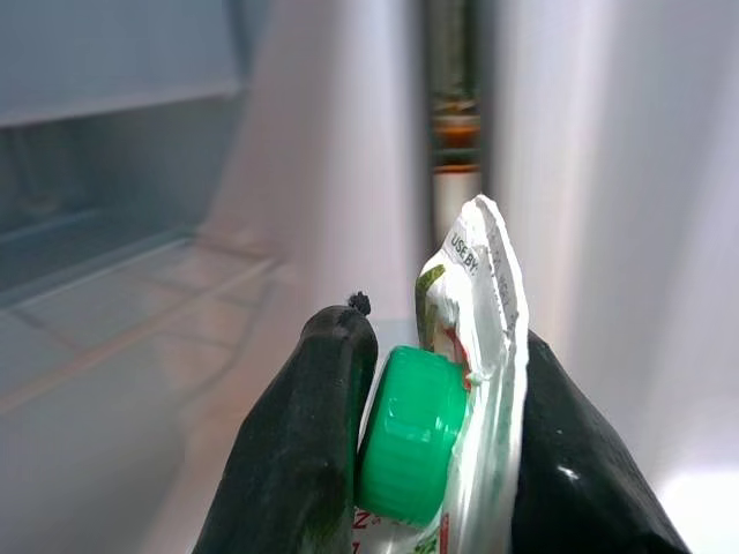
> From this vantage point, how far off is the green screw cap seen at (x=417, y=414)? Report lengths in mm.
About 74 millimetres.
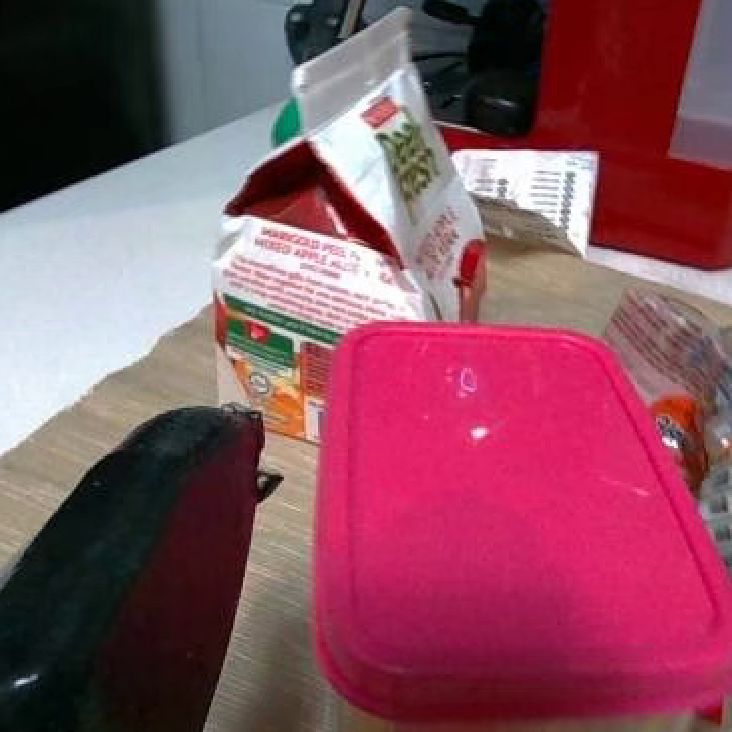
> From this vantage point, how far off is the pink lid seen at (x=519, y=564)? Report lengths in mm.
About 123 millimetres.
